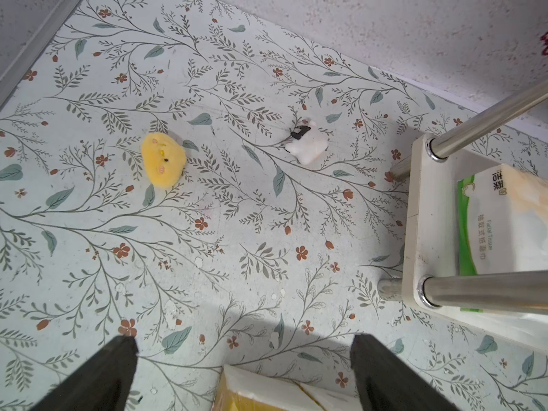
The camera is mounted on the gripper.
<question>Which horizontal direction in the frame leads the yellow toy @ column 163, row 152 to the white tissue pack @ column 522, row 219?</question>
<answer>Right.</answer>
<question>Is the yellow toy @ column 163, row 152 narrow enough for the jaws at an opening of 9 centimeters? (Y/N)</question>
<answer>Y.</answer>
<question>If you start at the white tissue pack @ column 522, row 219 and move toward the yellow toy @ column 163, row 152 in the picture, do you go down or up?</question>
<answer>Up.</answer>
